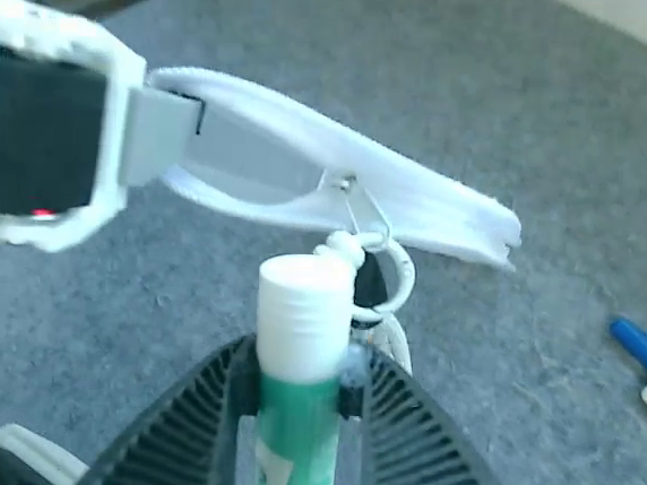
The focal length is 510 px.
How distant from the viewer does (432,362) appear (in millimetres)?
287

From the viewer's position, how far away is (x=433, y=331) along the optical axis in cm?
29.8

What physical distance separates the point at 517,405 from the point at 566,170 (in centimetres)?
18.1

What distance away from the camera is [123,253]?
35.7cm

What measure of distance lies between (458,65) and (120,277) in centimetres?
32.6

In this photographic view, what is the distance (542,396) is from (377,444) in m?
0.213

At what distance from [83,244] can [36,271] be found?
1.36 inches

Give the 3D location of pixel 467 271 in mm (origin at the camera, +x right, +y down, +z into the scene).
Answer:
(91, 19, 320)

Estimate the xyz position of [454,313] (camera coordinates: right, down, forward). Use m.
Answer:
(0.078, 0.043, 0.304)

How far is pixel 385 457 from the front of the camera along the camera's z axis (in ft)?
0.288

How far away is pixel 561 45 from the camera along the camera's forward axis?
44.8 cm

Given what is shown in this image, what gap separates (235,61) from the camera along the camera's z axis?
0.482 metres

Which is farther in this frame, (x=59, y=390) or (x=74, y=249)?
(x=74, y=249)

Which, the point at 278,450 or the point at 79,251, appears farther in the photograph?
the point at 79,251

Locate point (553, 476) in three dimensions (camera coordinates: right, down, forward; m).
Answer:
(0.112, 0.114, 0.247)

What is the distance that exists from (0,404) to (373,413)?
0.286 meters

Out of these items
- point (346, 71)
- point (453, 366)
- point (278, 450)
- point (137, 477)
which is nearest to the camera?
point (137, 477)

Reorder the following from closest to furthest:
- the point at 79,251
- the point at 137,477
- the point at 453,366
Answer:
the point at 137,477, the point at 453,366, the point at 79,251

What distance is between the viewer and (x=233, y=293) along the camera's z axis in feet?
1.071

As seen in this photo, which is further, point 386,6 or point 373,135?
point 386,6

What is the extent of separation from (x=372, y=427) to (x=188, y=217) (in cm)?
30.0

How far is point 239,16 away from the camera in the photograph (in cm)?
52.8

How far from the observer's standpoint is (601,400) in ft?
0.872
